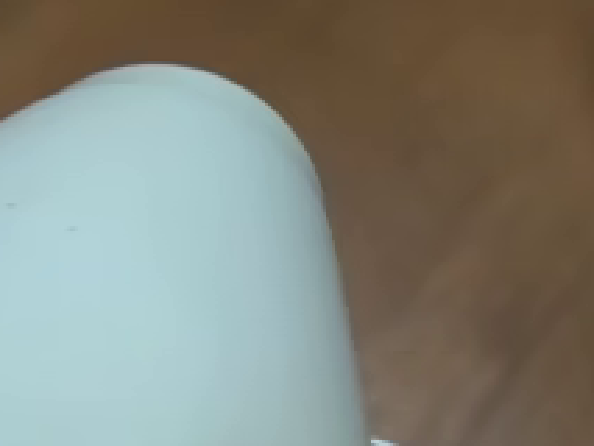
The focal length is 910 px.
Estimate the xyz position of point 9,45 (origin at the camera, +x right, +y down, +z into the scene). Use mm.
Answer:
(-205, -128, 684)

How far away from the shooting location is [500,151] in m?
0.62

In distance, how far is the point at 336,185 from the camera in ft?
2.01

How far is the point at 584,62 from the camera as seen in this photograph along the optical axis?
667 millimetres

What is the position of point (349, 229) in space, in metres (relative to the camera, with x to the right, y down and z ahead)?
(0.036, 0.005, 0.593)

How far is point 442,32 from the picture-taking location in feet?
2.25

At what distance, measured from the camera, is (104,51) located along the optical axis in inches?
26.75

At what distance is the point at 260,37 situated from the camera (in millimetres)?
684

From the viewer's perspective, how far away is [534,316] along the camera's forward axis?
55.5 centimetres

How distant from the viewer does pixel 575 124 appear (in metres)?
0.64

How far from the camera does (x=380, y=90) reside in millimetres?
655

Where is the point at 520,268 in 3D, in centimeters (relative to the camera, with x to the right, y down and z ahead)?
(14.5, 3.0, 57.4)
